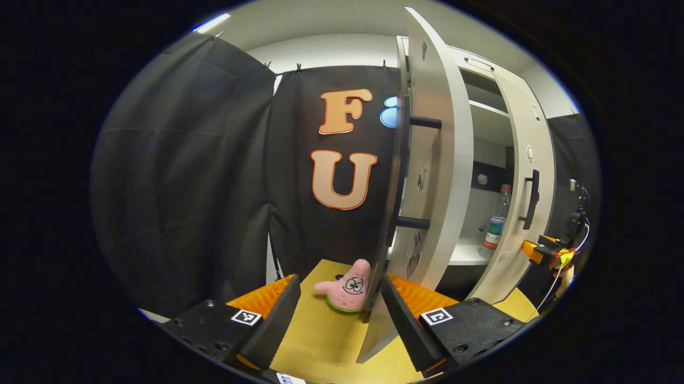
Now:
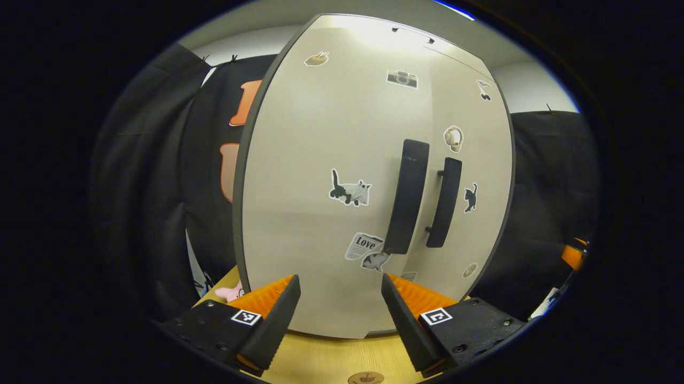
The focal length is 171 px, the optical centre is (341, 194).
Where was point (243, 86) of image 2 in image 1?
[324, 96]
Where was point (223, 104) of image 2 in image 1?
[305, 113]
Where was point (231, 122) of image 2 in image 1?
[320, 131]
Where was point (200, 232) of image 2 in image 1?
[282, 233]
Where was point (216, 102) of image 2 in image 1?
[296, 111]
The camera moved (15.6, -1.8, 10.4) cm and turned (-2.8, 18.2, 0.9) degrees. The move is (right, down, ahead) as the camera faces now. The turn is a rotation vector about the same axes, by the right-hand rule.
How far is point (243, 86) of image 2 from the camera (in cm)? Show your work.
Match in image 1: (324, 96)
Lens distortion: too large to triangulate
Depth by eye ≈ 62.3 cm
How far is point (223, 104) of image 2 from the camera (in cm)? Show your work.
Match in image 1: (305, 113)
Lens distortion: too large to triangulate
Depth by eye ≈ 61.7 cm
